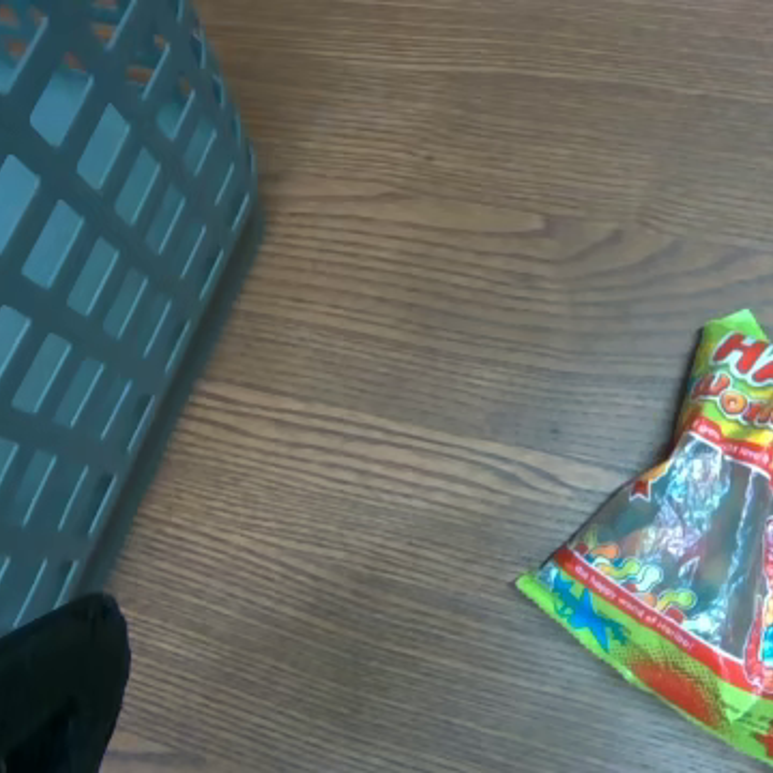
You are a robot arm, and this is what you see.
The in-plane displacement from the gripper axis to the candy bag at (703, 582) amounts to 0.084 meters to the right and 0.112 meters down.
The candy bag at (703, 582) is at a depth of 0.267 meters.
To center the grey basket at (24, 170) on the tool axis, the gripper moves 0.131 meters to the left and 0.042 meters up.
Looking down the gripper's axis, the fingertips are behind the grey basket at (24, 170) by 0.133 meters.
